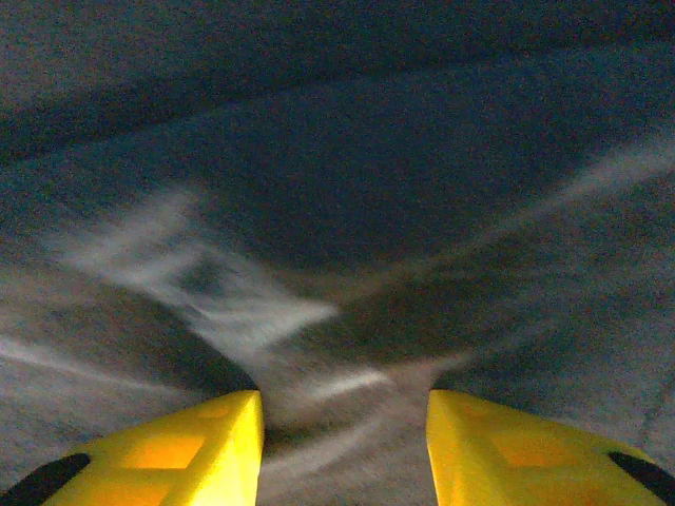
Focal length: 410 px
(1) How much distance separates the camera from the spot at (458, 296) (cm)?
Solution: Roughly 8.0 centimeters from the viewpoint.
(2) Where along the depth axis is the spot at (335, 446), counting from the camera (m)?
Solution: Around 0.107 meters.
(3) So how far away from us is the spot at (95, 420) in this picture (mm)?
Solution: About 101 millimeters from the camera.
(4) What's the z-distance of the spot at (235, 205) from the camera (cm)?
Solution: Close to 6.9 centimeters.
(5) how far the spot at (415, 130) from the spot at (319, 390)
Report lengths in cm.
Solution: approx 6.2 centimeters
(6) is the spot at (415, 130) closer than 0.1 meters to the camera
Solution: Yes
